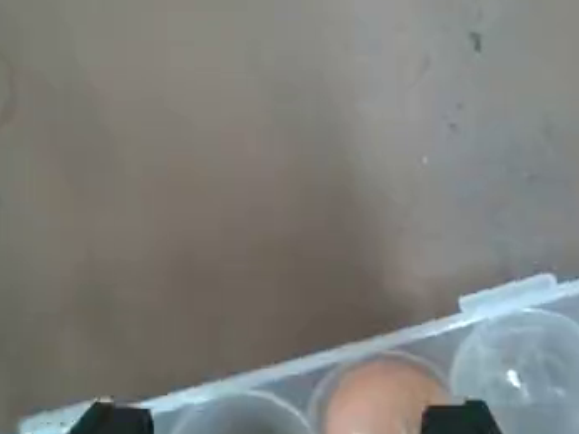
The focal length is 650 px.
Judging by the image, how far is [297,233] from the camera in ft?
0.766

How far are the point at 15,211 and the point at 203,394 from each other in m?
0.099

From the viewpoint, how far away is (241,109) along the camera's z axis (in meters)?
0.233

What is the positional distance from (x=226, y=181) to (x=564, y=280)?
0.126m

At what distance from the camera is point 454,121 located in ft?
0.742

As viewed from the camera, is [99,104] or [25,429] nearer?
[25,429]

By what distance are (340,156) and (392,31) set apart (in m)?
0.048

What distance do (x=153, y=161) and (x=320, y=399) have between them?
10.2 cm

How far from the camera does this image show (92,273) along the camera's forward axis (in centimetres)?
24.1

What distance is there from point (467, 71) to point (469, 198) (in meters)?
0.045

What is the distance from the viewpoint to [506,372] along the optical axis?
0.213m

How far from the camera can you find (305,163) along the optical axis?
23.2cm

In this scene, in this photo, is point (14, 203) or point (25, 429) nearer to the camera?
point (25, 429)

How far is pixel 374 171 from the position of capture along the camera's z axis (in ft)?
0.754

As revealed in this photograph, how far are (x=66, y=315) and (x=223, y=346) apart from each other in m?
0.059

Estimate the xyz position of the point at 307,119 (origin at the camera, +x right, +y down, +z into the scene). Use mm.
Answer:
(7, -35, 231)

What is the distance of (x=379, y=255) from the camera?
9.10 inches

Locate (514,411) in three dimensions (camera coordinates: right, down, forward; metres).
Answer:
(0.076, 0.066, 0.214)

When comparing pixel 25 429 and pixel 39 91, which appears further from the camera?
pixel 39 91

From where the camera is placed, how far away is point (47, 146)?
9.44 inches

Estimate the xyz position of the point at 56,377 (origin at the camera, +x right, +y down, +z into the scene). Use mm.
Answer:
(-86, 59, 244)
